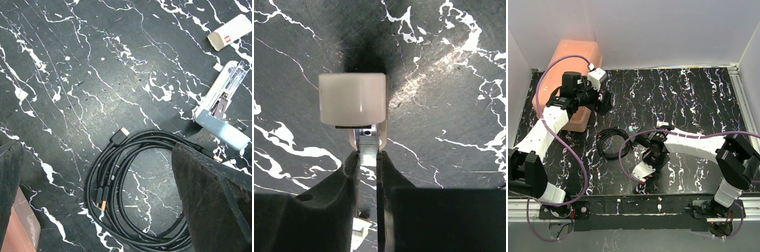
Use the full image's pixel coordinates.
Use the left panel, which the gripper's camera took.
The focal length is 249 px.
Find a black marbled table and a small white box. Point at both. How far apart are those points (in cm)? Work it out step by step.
Black marbled table: pixel (103, 62), depth: about 34.8 cm
Small white box: pixel (230, 32), depth: about 34.0 cm
Offset across the image: about 18.1 cm
Depth offset = 34.8 - 34.0 = 0.8 cm
Distance = sqrt(offset across the image^2 + depth offset^2) = sqrt(18.1^2 + 0.8^2) = 18.1 cm
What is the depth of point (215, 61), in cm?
35.8
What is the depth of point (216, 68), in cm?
35.6
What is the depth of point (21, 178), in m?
0.32
